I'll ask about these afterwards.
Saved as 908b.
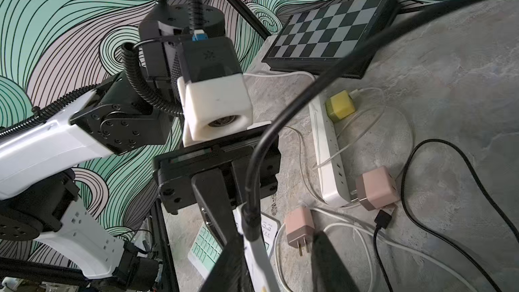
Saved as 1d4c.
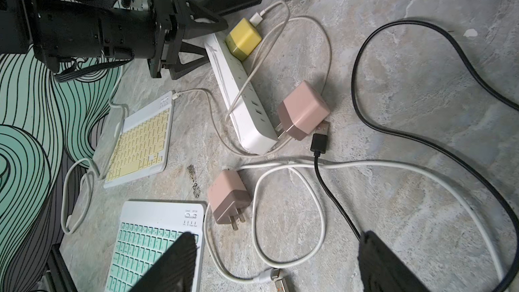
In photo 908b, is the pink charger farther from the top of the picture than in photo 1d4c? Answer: Yes.
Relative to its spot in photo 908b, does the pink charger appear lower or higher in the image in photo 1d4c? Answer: Higher.
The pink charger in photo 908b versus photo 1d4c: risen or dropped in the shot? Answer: Dropped.
